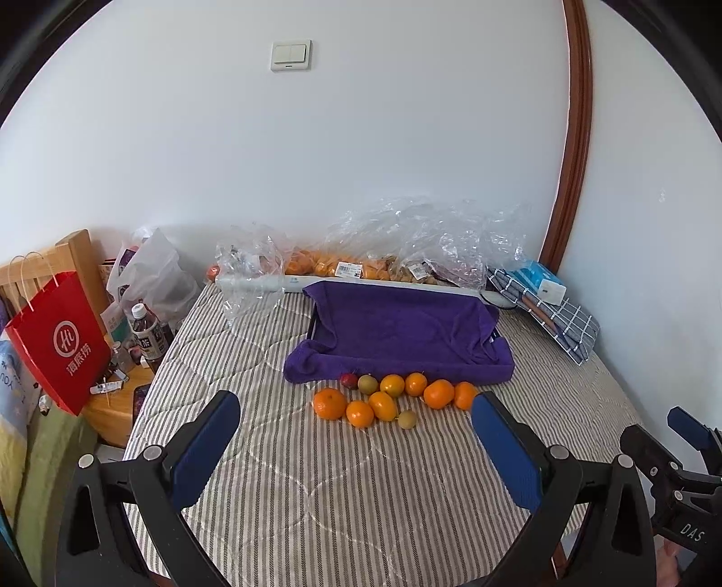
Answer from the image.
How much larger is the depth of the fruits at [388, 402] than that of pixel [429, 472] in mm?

54 mm

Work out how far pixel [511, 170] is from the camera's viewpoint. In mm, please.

593 mm

